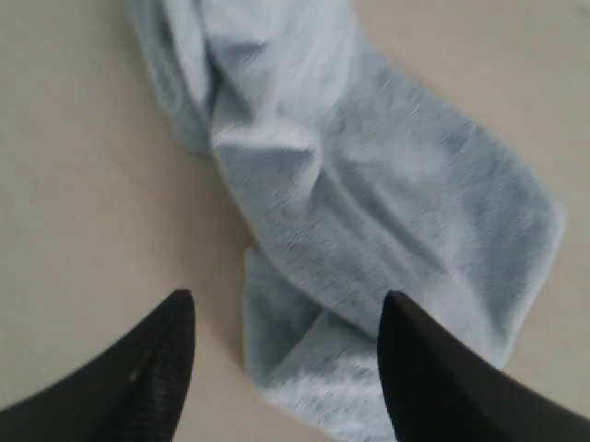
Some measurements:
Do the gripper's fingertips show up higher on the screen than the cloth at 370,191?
No.
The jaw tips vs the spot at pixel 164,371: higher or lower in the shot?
In the shot, the jaw tips appear higher than the spot at pixel 164,371.
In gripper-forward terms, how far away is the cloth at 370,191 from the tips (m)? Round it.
I'd say 0.21 meters.
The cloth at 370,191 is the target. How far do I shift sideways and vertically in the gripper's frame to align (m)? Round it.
Move 0.06 meters to the right and 0.03 meters down.
